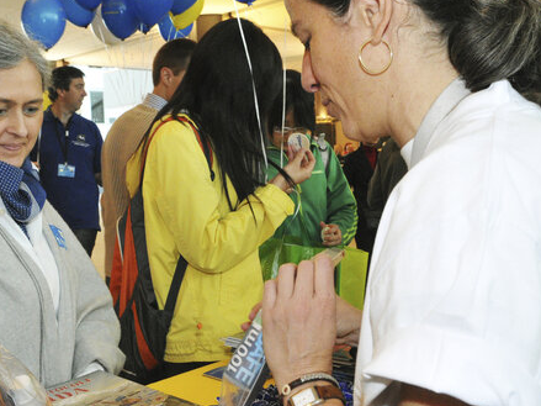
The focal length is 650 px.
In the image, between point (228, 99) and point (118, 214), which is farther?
point (118, 214)

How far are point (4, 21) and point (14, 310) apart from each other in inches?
28.6

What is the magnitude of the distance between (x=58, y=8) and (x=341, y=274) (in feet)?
13.9

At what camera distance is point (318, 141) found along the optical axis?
2956 mm

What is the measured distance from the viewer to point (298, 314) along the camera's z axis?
0.80 metres

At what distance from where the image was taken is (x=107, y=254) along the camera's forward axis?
5316mm

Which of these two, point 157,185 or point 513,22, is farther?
point 157,185

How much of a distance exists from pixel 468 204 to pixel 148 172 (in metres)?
1.35

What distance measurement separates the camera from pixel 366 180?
15.4ft

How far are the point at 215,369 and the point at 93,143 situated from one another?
4.20 metres

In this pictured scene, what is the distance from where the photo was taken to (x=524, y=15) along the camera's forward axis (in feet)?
2.63

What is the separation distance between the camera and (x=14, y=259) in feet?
4.52

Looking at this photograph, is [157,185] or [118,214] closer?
[157,185]

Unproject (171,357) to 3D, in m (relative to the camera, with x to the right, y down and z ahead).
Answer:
(-0.28, 0.43, 1.82)

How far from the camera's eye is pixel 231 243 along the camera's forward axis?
177 centimetres

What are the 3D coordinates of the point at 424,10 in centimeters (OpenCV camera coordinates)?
(18, -23, 79)

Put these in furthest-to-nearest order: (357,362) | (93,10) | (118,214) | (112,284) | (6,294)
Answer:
1. (93,10)
2. (118,214)
3. (112,284)
4. (6,294)
5. (357,362)

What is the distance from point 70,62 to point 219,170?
1536cm

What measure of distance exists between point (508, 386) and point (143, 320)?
4.64 ft

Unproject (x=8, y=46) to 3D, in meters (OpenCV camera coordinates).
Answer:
(-0.63, -0.38, 1.51)

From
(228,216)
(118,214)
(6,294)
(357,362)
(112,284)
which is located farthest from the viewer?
(118,214)

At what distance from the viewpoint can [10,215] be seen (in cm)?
145

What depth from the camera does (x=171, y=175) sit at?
5.81ft
